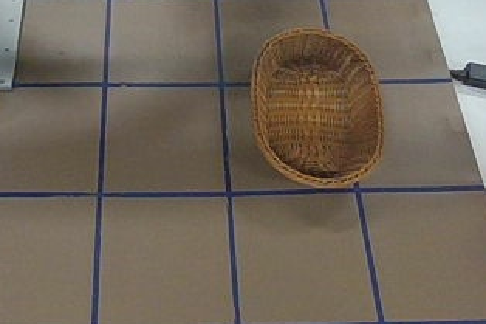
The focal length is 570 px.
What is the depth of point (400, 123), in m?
1.12
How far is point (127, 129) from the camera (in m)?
1.13
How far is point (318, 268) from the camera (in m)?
0.99
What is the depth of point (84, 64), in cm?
120.5
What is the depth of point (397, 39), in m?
1.23
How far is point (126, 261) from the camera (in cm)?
100.1
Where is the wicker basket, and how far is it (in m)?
(318, 106), 1.128 m
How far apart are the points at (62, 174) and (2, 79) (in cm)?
25.2
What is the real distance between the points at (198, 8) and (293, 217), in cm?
51.3
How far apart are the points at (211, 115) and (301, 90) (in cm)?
18.7
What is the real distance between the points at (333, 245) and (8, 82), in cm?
70.8
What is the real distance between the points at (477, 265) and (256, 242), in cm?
38.1
